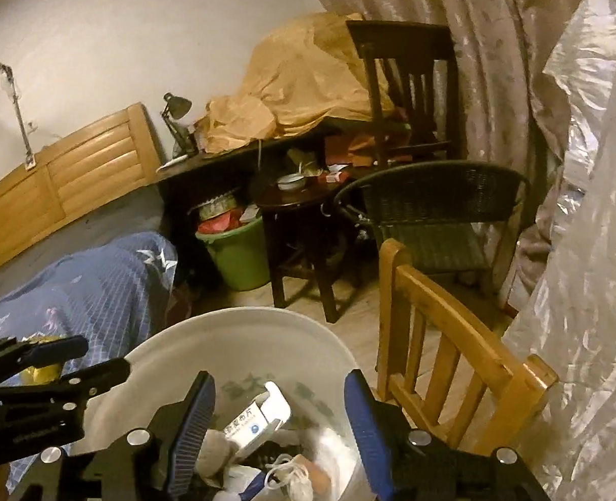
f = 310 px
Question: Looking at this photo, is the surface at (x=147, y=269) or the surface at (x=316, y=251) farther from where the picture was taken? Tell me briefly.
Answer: The surface at (x=316, y=251) is the farther one.

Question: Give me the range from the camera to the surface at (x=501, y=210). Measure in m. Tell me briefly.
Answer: It's roughly 0.564 m from the lens.

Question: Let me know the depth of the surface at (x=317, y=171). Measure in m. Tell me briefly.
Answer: 1.326 m or so.

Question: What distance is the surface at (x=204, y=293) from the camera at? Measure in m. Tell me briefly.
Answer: The camera is 1.410 m from the surface at (x=204, y=293).

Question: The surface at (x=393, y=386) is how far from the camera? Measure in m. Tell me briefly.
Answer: The surface at (x=393, y=386) sits about 0.420 m away.

